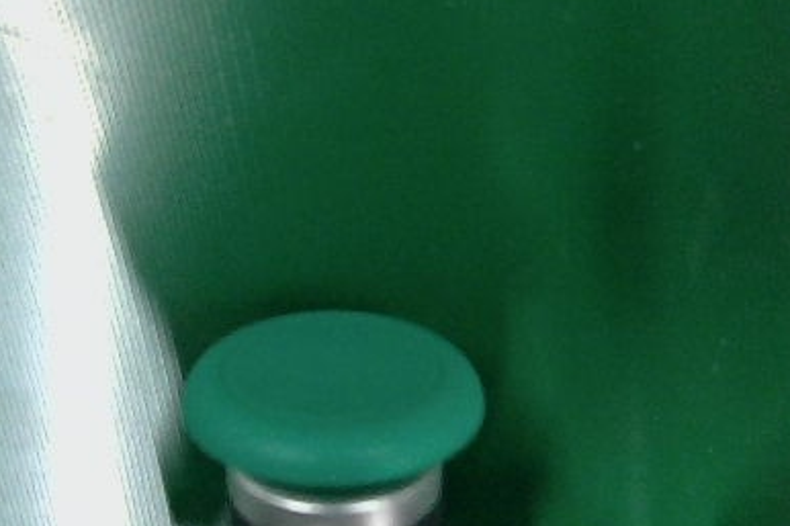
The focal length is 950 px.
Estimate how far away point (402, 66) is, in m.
0.122
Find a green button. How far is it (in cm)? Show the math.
Pixel: (308, 400)
Edges: (185, 400), (481, 400)
Size in the image = 481 − 185 = 296 px
Actual size ≈ 3.9 cm
Depth = focal length × actual size ÷ size in the image = 950 × 3.9 ÷ 296 = 12.5 cm
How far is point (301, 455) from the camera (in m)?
0.116
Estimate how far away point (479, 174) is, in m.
0.127
